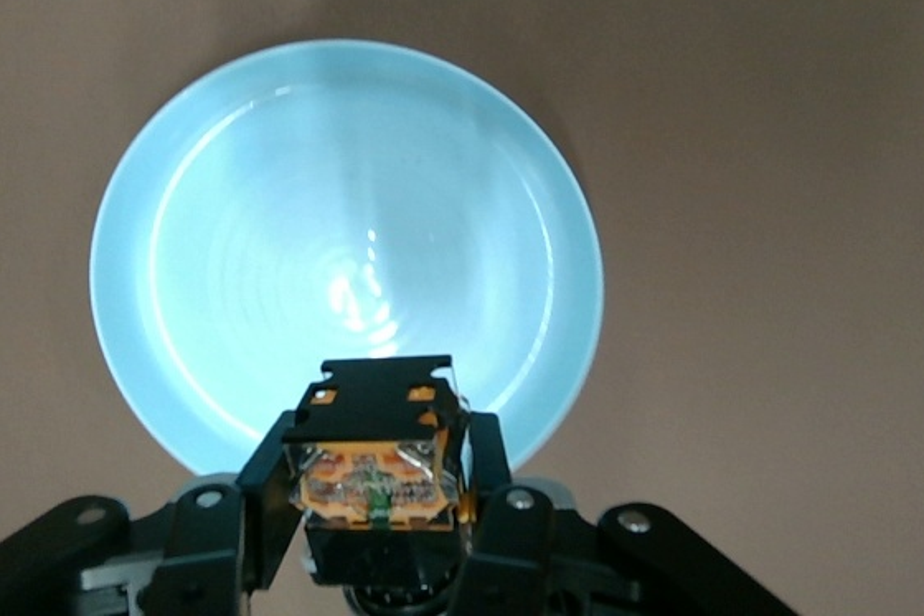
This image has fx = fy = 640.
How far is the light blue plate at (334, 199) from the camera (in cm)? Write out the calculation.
Actual size ≈ 18.2 cm
Edge pixels: (90, 260), (598, 249)
Apparent size = sqrt((598 - 90)^2 + (260 - 249)^2) = 508 px
Depth = focal length * actual size / apparent size = 640 * 18.2 / 508 = 22.9 cm
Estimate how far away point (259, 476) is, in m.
0.126
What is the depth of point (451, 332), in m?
0.252
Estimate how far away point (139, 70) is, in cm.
23.0
